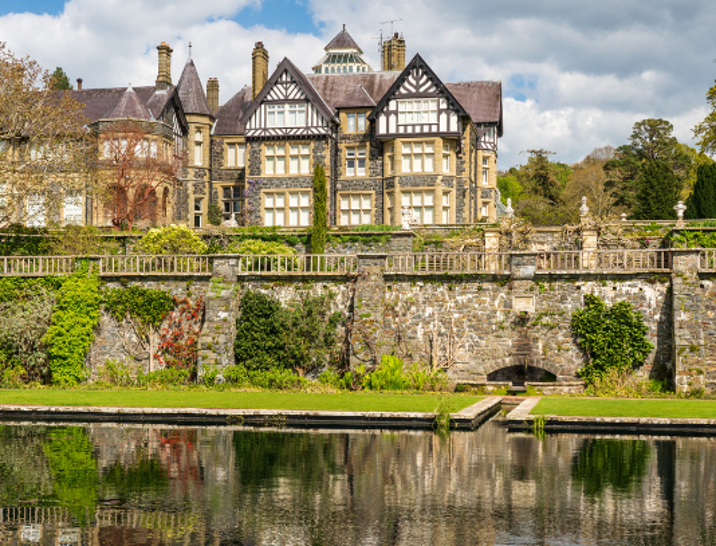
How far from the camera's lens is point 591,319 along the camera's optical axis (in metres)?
26.1

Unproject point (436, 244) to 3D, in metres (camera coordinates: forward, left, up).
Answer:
(36.60, -3.28, 1.18)

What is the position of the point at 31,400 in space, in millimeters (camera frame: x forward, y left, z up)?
(20893, 8230, -3204)

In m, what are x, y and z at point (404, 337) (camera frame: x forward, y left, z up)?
(26.97, -1.44, -2.03)

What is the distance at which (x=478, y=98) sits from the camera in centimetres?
5342

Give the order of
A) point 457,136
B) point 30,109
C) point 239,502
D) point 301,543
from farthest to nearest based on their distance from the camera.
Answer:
1. point 457,136
2. point 30,109
3. point 239,502
4. point 301,543

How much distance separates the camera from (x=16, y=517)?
9503 millimetres

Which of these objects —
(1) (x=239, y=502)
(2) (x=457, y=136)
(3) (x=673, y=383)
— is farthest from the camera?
(2) (x=457, y=136)

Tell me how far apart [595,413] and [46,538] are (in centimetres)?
1338

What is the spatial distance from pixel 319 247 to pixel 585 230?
33.7 feet

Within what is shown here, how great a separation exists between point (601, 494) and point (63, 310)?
19.8 metres

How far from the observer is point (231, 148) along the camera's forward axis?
51.7 meters

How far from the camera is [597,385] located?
2564 cm

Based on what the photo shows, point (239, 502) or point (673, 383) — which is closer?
point (239, 502)

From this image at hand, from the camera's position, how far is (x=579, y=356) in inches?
1038

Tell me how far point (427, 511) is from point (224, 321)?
1736cm

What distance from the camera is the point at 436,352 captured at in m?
26.5

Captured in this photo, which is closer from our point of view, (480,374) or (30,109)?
(480,374)

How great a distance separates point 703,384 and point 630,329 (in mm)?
2478

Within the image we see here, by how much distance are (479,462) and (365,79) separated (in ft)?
128

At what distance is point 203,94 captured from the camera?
52284 mm

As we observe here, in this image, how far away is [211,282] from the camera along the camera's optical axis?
89.2ft

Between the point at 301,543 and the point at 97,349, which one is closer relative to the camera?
the point at 301,543
